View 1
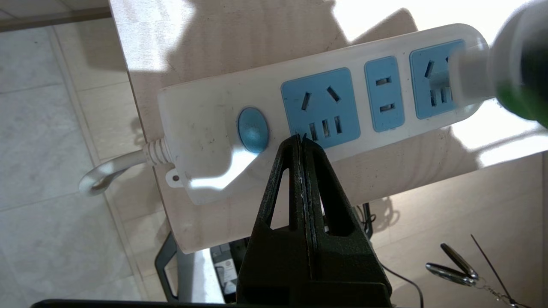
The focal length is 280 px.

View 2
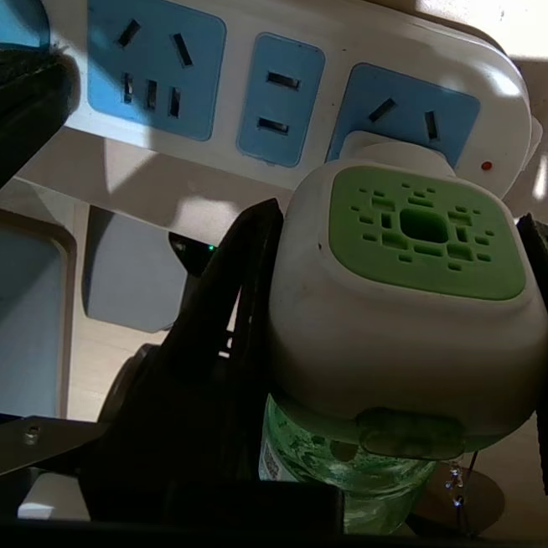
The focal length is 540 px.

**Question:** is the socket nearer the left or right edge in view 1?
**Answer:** right

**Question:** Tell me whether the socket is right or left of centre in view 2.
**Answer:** left

